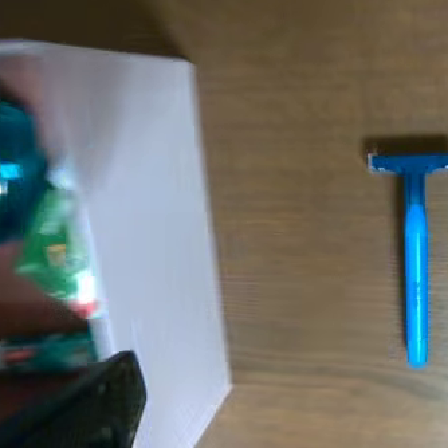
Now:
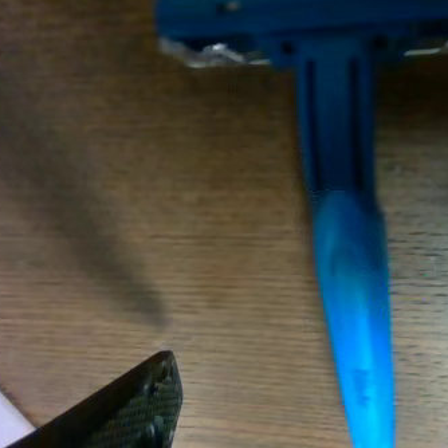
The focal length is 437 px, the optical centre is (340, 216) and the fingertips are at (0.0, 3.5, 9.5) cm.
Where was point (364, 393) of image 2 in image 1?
[416, 297]
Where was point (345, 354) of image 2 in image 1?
[410, 273]
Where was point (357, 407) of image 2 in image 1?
[413, 305]
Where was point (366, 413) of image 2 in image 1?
[416, 310]
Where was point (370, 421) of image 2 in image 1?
[418, 318]
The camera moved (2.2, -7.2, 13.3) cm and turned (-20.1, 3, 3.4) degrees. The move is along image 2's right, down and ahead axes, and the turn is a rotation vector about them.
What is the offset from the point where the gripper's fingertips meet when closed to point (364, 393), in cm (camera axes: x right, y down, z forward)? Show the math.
In image 1: (416, 297)
Lens distortion: small
With the camera's turn undone = (416, 297) rotated by (20.1, -3, -3.4) degrees = (392, 138)
Shift in y = 138 - 393 = -255 px
Pixels from centre = 138 - 216 = -78 px
Depth = (focal length * move down - pixels from centre * move ahead) / shift = (437 * (-7.2) - (-78) * 13.3) / (-255) = (-3146.4 - (-1037.4)) / (-255) = -2109 / (-255) = 8.3 cm
Right of the camera = (x - centre x) * depth / focal length = (364 - 340) * 8.3 / 437 = 0.5 cm
Down from the camera = (y - centre y) * depth / focal length = (393 - 216) * 8.3 / 437 = 3.4 cm
Offset = (right, down, depth) - fingertips = (0.5, 3.4, 8.3) - (0.0, 3.5, 9.5) = (0.5, -0.1, -1.2) cm
Would closing now pinch that exact spot? yes
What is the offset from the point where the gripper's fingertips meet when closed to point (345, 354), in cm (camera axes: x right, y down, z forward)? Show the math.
In image 1: (410, 273)
Lens distortion: small
With the camera's turn undone = (410, 273) rotated by (20.1, -3, -3.4) degrees = (386, 114)
Shift in y = 114 - 354 = -240 px
Pixels from centre = 114 - 216 = -102 px
Depth = (focal length * move down - pixels from centre * move ahead) / shift = (437 * (-7.2) - (-102) * 13.3) / (-240) = (-3146.4 - (-1356.6)) / (-240) = -1789.8 / (-240) = 7.5 cm
Right of the camera = (x - centre x) * depth / focal length = (345 - 340) * 7.5 / 437 = 0.1 cm
Down from the camera = (y - centre y) * depth / focal length = (354 - 216) * 7.5 / 437 = 2.4 cm
Offset = (right, down, depth) - fingertips = (0.1, 2.4, 7.5) - (0.0, 3.5, 9.5) = (0.1, -1.1, -2.0) cm
Would closing now pinch that exact spot? no
